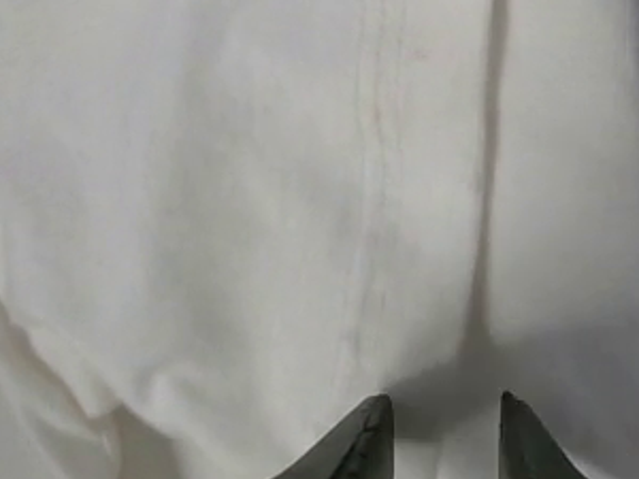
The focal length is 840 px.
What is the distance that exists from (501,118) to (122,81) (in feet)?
0.248

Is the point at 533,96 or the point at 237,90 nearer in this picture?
the point at 533,96

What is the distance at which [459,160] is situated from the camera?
0.136m

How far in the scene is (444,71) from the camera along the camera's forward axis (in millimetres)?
132

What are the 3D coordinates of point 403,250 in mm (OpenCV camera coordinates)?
(15, 2, 147)

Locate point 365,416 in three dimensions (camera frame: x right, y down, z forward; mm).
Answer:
(7, 28, 134)

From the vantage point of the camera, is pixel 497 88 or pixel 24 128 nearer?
pixel 497 88

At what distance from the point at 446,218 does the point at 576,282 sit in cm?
2.4

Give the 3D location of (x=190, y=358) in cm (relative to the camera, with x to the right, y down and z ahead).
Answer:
(-2.6, 2.5, 17.8)

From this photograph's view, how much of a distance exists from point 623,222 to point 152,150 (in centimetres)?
9.0

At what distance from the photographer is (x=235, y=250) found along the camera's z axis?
0.166 m

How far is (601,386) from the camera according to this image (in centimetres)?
13.7

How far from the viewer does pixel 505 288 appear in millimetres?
139

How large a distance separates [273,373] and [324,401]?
0.039ft

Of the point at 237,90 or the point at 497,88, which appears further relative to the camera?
the point at 237,90

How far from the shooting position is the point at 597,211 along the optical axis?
0.127m

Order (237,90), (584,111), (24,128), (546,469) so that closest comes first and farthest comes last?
(546,469) → (584,111) → (237,90) → (24,128)

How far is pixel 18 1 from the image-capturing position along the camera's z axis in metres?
0.175

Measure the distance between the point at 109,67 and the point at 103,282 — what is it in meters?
0.045

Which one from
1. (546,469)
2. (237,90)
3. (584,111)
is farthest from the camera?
(237,90)

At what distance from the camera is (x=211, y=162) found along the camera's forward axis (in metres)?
0.162

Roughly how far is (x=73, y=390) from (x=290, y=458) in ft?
0.191

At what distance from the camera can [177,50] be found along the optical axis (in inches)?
6.22
